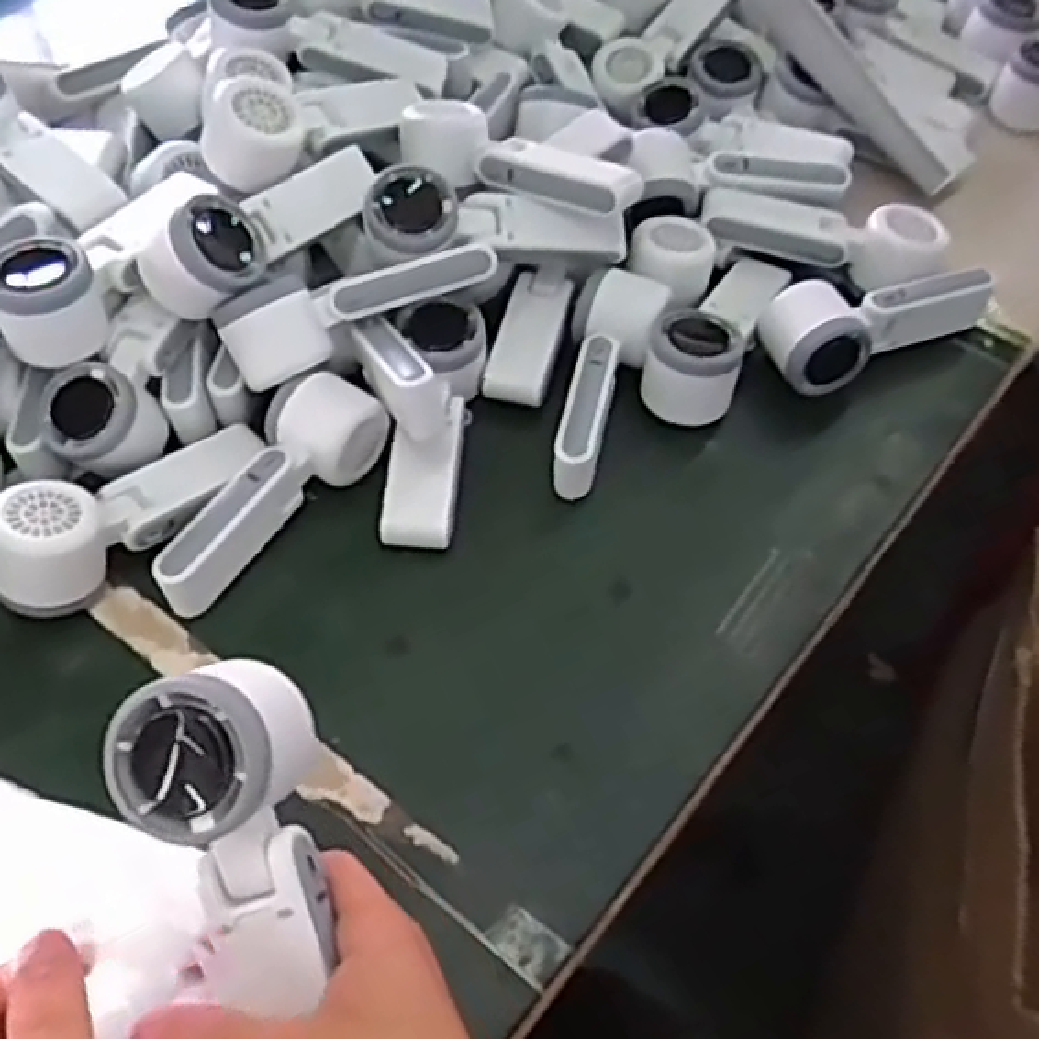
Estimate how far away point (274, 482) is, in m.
0.586
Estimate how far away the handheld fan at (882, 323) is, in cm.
69.5
